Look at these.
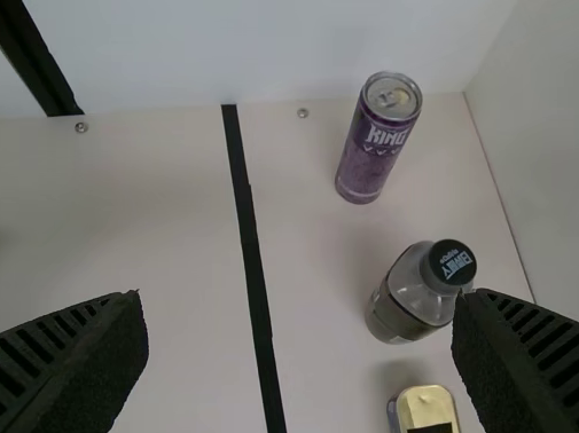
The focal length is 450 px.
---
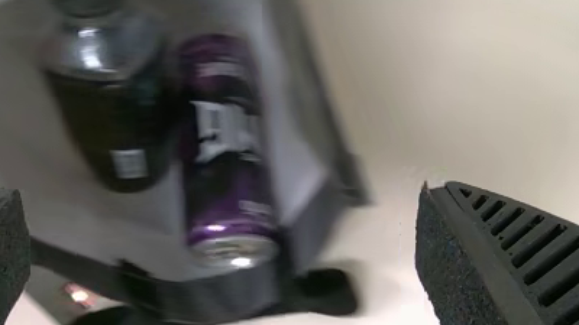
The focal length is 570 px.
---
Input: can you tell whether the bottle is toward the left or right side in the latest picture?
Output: left
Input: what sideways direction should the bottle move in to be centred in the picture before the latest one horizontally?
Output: left
